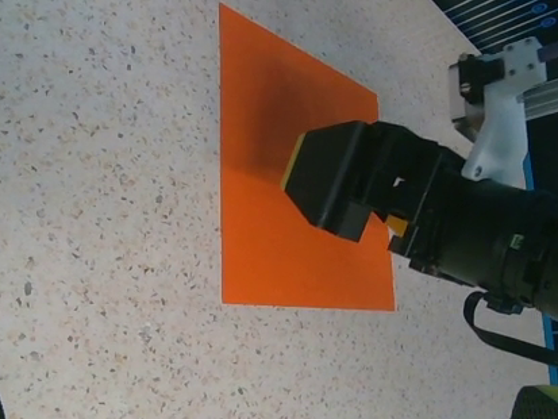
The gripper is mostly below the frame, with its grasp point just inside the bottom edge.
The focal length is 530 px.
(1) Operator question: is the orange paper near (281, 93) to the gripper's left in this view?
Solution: No.
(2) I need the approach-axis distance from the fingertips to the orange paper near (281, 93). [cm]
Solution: 31.1
